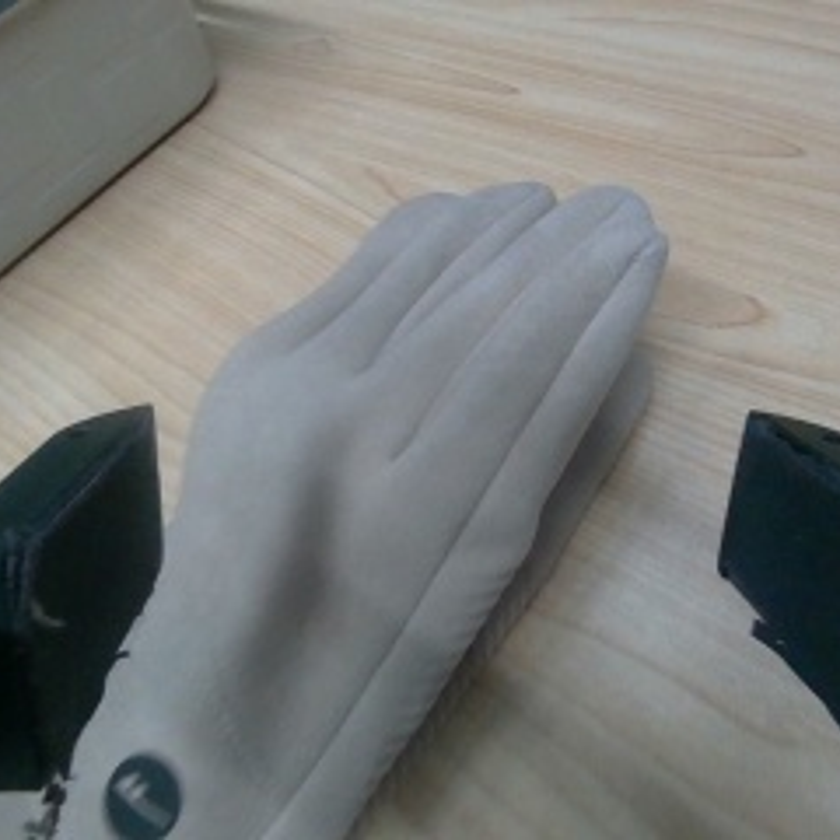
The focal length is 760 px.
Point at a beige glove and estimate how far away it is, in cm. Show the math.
Pixel: (400, 411)
Endpoints: (203, 406), (485, 619)
Span in pixels = sqrt((485 - 203)^2 + (619 - 406)^2) = 353 px
Real span ≈ 7.8 cm
Distance from the camera = focal length * real span / span in pixels = 760 * 7.8 / 353 = 16.8 cm
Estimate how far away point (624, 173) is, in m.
0.236
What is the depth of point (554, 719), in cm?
15.2
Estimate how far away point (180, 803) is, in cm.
13.1
